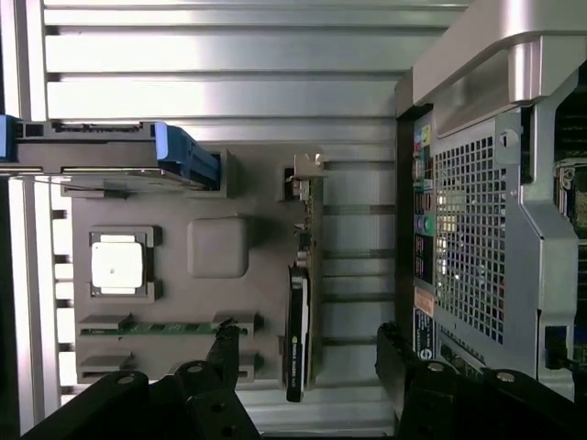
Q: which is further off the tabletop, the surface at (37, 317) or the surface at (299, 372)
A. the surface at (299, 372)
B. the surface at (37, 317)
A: A
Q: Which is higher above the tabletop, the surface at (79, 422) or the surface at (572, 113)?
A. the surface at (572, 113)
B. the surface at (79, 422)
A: B
